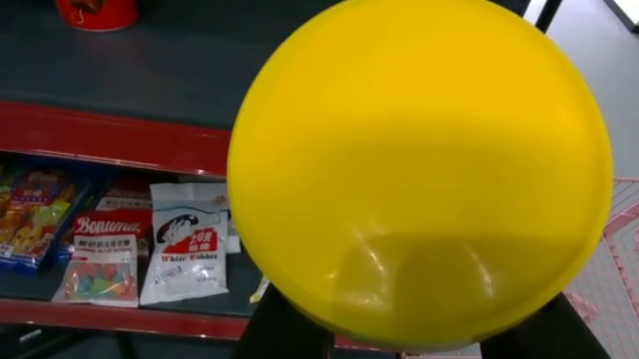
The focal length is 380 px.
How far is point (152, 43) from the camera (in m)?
0.37
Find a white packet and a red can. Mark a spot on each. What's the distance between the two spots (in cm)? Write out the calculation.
White packet: at (186, 273), depth ≈ 64.6 cm
Red can: at (90, 21), depth ≈ 36.3 cm
Difference in the image plane ≈ 29.4 cm
Depth difference = 64.6 − 36.3 = 28.3 cm
Total distance = √(difference in the image plane² + depth difference²) = √(29.4² + 28.3²) = 40.8 cm
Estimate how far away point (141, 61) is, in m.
0.35
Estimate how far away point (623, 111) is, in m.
2.34
